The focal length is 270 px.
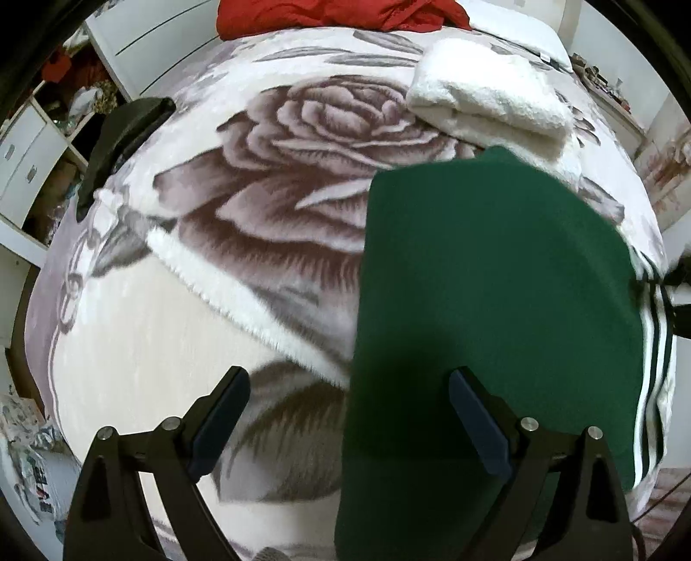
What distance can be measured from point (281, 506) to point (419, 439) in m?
0.177

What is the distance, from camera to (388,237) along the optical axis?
5.71 inches

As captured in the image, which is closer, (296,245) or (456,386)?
(456,386)

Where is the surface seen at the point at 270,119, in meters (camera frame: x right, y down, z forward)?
(-0.119, -0.264, 0.324)

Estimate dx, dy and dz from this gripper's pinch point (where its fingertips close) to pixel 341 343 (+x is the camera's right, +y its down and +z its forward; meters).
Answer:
(-0.007, 0.008, 0.096)

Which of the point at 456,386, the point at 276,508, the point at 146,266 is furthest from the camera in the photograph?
the point at 146,266

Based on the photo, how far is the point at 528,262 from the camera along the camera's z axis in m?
0.119

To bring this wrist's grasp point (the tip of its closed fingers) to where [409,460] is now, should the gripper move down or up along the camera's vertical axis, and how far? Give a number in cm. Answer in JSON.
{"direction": "down", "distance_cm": 4.0}

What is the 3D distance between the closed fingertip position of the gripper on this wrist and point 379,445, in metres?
0.044

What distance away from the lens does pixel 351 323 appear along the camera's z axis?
0.233m

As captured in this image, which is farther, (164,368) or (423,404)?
(164,368)

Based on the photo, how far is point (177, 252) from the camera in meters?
0.231

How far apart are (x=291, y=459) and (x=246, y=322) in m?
0.127

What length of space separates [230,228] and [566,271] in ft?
0.979

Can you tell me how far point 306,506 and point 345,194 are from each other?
1.039 ft

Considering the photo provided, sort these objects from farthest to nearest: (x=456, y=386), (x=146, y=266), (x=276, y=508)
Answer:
(x=146, y=266) > (x=276, y=508) > (x=456, y=386)

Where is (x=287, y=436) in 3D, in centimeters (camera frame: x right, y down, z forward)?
(-5.3, 12.2, 20.1)

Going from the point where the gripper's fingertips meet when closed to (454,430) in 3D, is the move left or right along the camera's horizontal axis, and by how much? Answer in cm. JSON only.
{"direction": "right", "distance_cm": 4.6}

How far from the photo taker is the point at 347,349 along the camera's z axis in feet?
0.737

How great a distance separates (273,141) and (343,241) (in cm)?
19.0

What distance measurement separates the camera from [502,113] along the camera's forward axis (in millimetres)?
242

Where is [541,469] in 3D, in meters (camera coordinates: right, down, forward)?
(0.050, 0.046, 0.044)

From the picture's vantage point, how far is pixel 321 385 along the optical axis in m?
0.215

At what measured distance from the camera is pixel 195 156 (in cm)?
30.8

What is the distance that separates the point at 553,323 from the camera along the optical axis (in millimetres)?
107

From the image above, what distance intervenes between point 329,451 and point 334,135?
1.195ft
